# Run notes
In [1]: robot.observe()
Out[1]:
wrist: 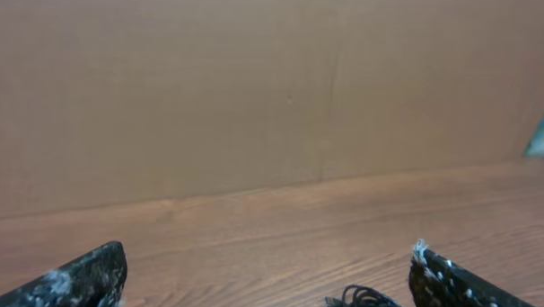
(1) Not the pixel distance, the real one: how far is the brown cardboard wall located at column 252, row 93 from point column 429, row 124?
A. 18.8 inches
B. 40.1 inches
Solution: A
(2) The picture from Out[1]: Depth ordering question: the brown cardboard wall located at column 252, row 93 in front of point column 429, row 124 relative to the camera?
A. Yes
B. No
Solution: A
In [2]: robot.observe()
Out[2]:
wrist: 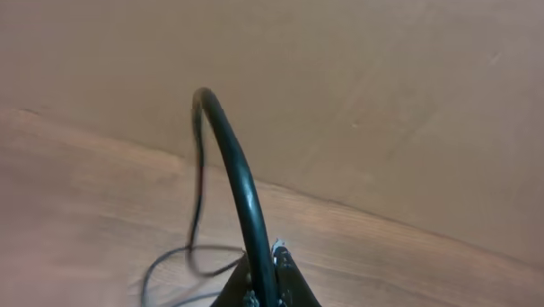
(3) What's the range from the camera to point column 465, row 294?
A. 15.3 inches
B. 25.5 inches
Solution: B
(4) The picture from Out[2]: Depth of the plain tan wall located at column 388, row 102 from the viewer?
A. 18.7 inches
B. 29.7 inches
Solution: A
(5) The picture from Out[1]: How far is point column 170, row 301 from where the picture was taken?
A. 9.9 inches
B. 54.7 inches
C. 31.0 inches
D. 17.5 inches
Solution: D
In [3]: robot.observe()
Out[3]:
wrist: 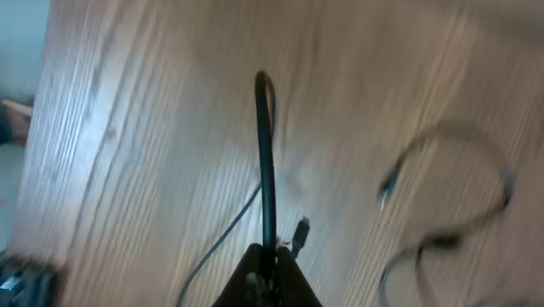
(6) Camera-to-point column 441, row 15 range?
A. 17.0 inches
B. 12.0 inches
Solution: B
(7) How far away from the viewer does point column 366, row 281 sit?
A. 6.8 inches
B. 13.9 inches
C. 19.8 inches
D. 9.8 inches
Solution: B
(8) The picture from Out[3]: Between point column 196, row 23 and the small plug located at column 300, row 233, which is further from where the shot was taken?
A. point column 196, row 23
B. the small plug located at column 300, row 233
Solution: B
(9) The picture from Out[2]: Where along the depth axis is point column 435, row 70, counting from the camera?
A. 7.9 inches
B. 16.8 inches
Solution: B
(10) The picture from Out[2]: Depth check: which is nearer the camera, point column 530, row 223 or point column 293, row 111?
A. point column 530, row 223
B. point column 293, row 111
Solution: B
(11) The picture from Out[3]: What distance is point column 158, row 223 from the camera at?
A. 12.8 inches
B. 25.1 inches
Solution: A
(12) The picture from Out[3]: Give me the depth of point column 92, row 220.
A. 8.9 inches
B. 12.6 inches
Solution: B
